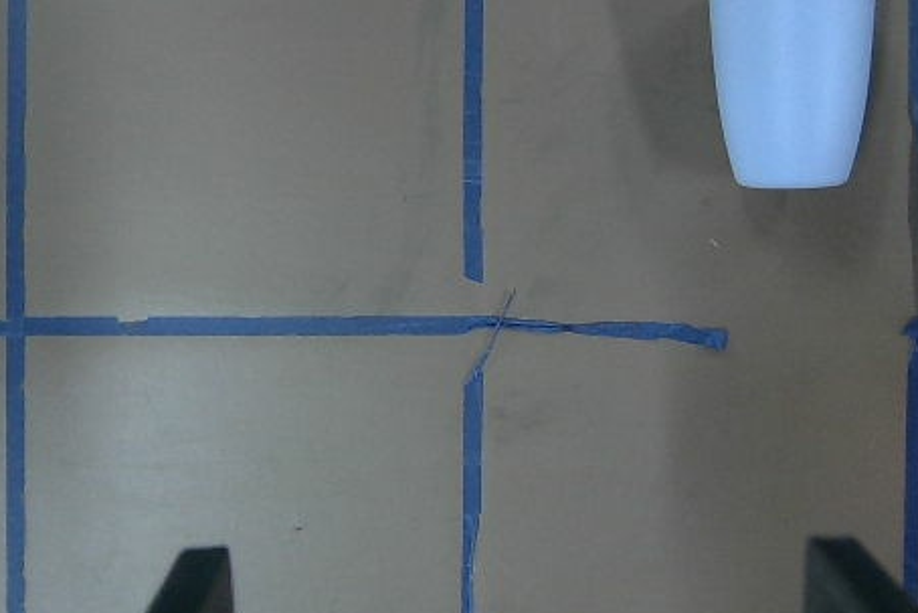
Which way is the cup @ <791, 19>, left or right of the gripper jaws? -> Right
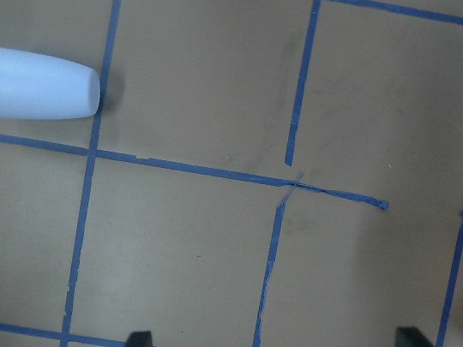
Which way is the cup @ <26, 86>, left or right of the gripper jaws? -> Left
